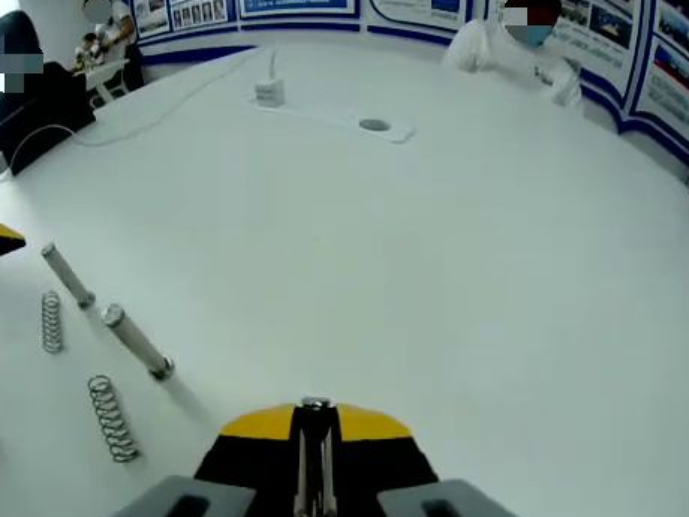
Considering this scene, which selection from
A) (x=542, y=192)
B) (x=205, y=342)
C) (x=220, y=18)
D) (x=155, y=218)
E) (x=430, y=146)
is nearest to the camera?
(x=205, y=342)

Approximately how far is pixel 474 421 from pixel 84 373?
23.4cm

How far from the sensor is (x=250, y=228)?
0.237 m

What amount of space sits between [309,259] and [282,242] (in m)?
0.028

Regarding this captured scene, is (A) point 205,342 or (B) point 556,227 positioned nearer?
(A) point 205,342

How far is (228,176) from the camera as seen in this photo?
0.951 ft

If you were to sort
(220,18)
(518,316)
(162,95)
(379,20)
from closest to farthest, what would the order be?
(518,316) < (162,95) < (379,20) < (220,18)

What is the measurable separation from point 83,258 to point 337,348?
23.2 centimetres

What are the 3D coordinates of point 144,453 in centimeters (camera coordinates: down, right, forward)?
(10.3, -10.1, 11.6)

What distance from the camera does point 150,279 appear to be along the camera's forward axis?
197 millimetres

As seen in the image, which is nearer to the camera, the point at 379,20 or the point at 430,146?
the point at 430,146

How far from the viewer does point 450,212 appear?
0.860 ft

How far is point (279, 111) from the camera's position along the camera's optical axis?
41.3 cm

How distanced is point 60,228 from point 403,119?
0.453 meters

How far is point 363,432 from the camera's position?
84 mm

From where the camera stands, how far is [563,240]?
24.7 centimetres

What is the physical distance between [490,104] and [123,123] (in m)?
0.694

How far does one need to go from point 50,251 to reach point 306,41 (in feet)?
8.526

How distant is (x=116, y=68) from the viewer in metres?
1.408

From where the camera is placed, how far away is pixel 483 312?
0.191 metres

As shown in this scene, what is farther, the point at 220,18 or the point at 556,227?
the point at 220,18

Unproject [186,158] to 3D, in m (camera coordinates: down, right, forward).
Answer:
(-0.117, -0.181, 0.319)

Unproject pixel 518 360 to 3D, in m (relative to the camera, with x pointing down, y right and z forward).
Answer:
(0.062, 0.109, 0.166)
